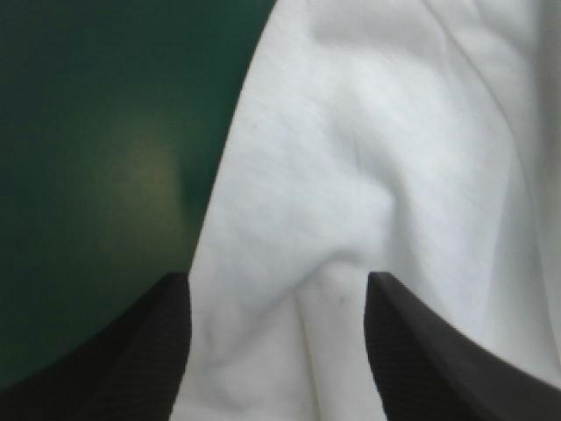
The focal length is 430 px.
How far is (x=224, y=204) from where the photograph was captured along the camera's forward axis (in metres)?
0.14

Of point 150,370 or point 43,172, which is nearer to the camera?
point 150,370

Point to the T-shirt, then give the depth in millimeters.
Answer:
[351, 175], 134 millimeters

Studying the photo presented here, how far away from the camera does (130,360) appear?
0.08 m

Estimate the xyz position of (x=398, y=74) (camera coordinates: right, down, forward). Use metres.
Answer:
(0.036, -0.034, 0.128)

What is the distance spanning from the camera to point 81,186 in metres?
0.14

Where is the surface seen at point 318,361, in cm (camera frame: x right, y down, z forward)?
(1.4, 5.9, 14.9)

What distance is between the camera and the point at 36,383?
0.07m

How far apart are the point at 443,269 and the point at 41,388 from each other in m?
0.11

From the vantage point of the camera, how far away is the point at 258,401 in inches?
6.16

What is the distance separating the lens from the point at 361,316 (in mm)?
143

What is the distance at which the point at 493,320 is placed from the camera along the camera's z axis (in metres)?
0.14

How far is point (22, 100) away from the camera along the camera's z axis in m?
0.14

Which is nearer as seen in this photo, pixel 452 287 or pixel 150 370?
pixel 150 370

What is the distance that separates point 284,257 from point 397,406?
57 millimetres

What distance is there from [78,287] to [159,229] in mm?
37

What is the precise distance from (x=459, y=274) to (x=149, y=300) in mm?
95

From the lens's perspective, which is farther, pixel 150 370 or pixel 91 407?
pixel 150 370
